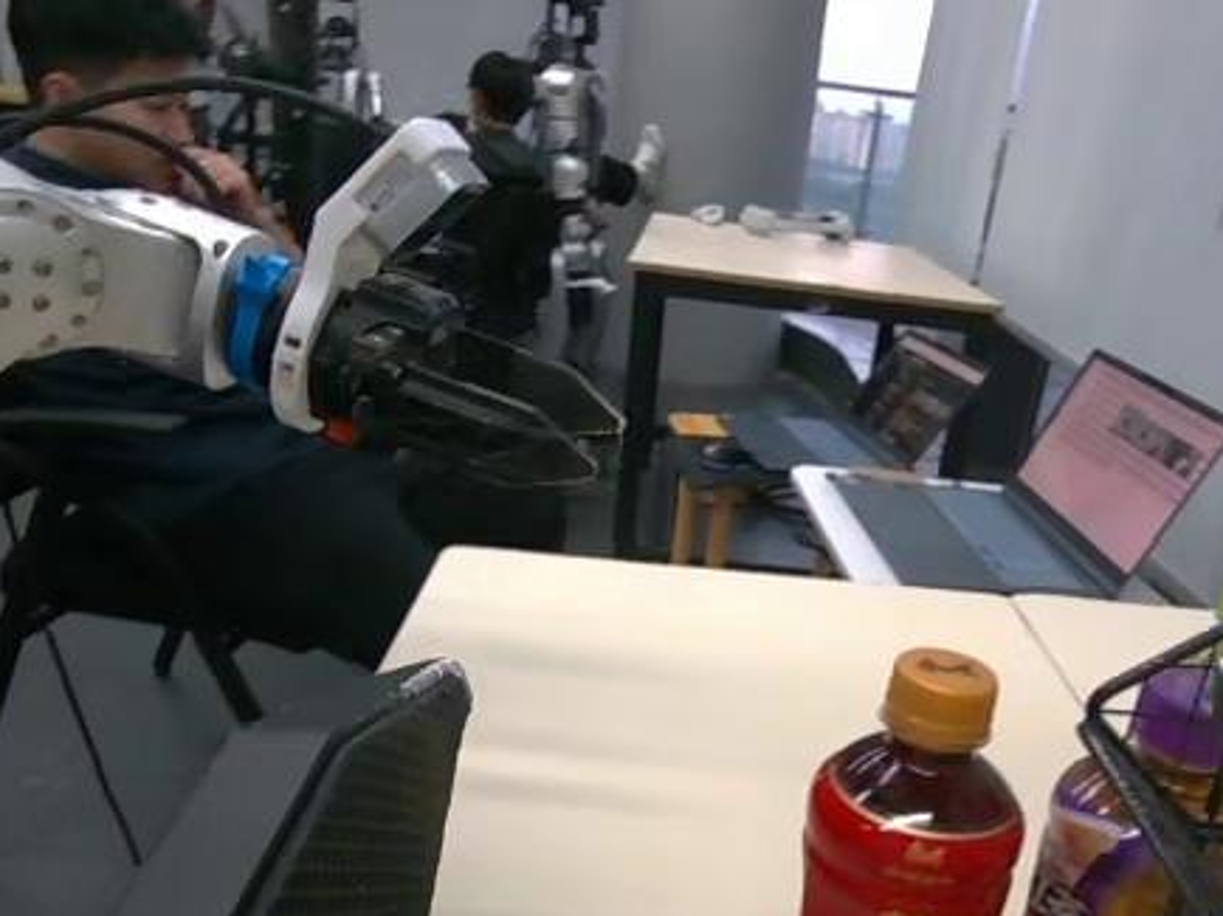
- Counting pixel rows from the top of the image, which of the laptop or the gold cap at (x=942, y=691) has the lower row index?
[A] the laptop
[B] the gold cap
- A
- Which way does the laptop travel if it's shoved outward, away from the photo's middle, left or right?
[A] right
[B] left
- A
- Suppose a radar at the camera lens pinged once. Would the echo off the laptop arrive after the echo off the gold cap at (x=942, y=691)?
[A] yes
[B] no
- A
